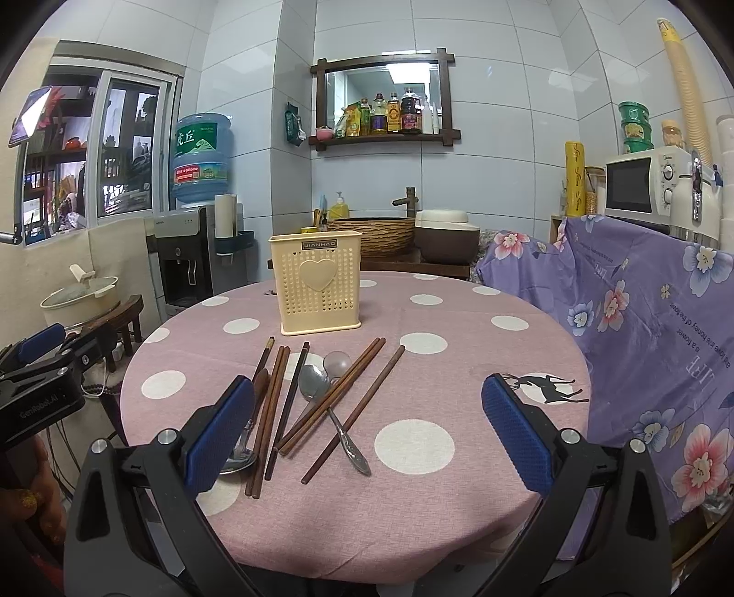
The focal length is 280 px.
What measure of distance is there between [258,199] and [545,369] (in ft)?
3.893

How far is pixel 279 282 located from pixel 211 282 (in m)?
0.762

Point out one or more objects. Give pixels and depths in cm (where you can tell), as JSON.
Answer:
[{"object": "cream utensil holder", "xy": [320, 287], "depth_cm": 43.3}, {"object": "purple floral cloth", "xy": [661, 331]}]

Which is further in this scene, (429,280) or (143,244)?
(143,244)

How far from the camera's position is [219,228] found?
94.9 centimetres

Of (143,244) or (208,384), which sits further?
(143,244)

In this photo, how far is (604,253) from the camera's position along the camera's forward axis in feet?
2.303

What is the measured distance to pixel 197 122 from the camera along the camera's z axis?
32.30 inches

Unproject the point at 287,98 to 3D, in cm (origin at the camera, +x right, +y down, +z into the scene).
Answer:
(-38.2, -93.8, 106.3)

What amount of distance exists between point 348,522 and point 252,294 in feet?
1.963

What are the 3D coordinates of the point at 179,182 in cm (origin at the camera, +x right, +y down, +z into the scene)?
(-77.0, -46.7, 89.7)

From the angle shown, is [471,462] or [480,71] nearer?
[471,462]

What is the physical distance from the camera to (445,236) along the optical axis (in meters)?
0.896

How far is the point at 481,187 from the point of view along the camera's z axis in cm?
125.0

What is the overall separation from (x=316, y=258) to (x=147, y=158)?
1.222m

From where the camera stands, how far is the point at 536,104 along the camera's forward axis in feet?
3.333

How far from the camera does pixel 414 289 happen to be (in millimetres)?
671

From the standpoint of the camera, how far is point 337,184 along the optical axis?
1.412m
